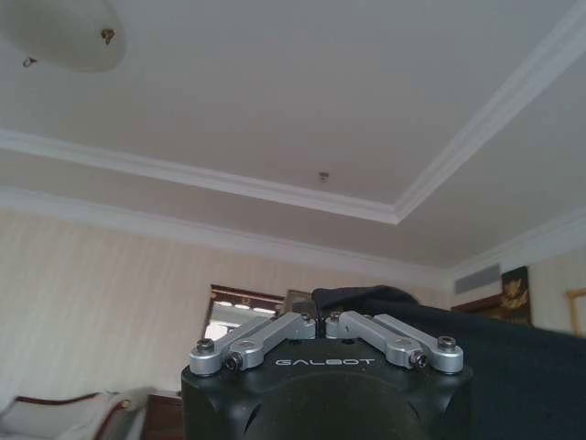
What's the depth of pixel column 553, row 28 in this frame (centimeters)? Looks like 138.4 centimeters.
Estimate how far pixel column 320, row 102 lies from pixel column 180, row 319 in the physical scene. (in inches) Roughly 94.6 inches.
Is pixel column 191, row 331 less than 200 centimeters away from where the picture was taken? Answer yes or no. No
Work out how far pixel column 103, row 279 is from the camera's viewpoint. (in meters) 3.369 meters, roughly.
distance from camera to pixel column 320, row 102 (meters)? Maybe 1.944 meters.
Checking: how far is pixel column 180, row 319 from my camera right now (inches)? Roughly 131.7 inches.
